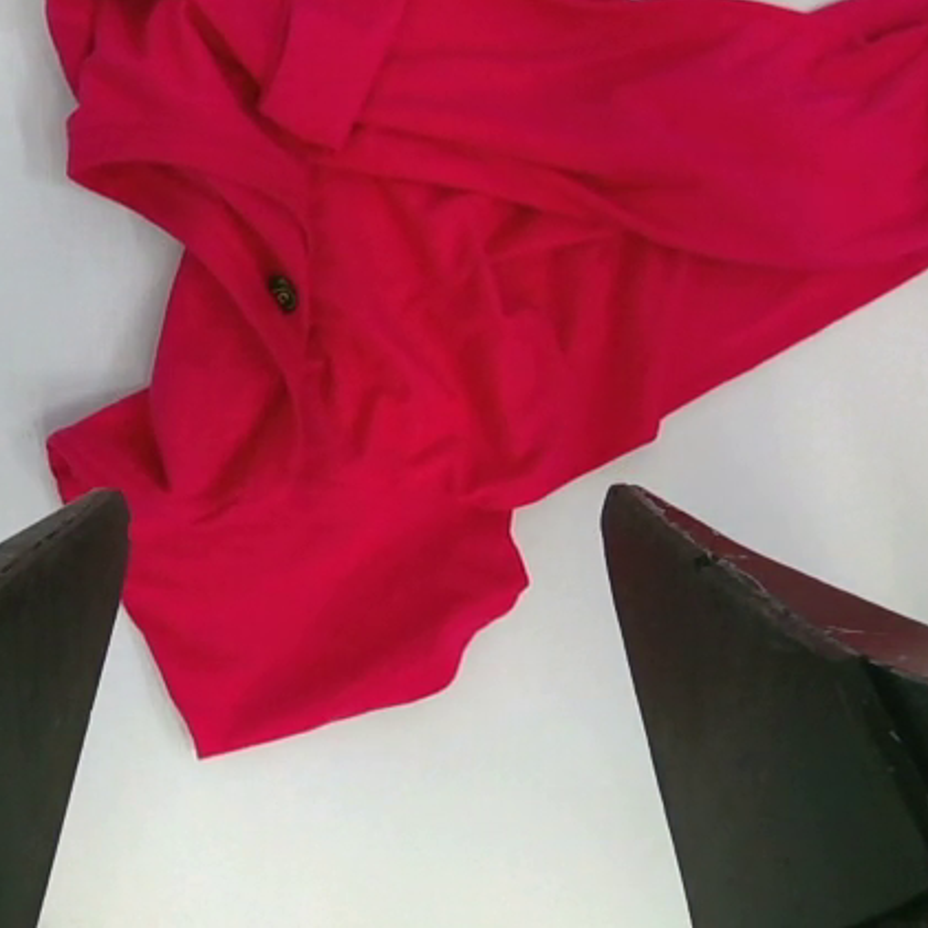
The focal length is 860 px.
Check the distance from my fingertips to the crimson-red soft cloth t-shirt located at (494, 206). Measure in centimeters. A rough figure will do. Number only.
29
